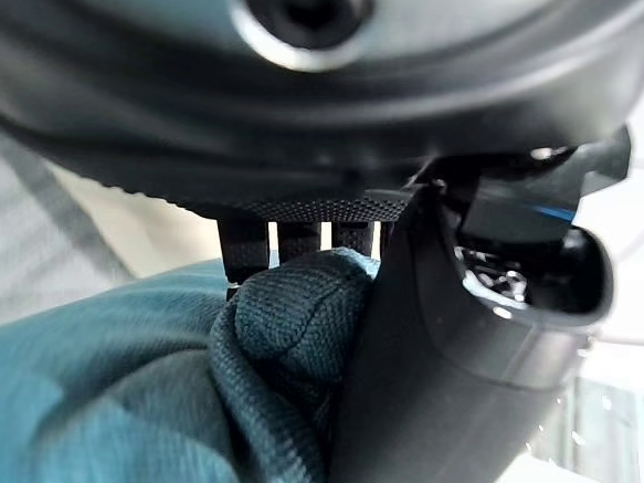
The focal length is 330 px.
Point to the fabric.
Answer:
(273, 343)

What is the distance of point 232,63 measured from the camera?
0.050 metres

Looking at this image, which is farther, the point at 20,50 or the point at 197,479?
the point at 197,479

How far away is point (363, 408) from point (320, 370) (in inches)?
0.50

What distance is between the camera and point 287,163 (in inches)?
2.47

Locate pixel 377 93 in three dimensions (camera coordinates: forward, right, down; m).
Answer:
(0.052, 0.009, -0.023)

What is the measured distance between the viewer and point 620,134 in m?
0.059

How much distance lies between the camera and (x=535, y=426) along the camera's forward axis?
0.063 meters

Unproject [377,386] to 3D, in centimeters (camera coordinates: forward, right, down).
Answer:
(7.1, 1.2, 3.2)

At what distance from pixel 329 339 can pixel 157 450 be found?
4.7 centimetres

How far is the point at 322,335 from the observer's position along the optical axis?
75mm

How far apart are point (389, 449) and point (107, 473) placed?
0.210ft

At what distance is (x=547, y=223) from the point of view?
60 mm

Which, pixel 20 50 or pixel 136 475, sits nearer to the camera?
pixel 20 50

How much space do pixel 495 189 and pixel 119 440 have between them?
0.329 feet

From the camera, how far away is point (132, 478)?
0.075m

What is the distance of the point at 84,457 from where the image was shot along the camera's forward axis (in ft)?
0.265
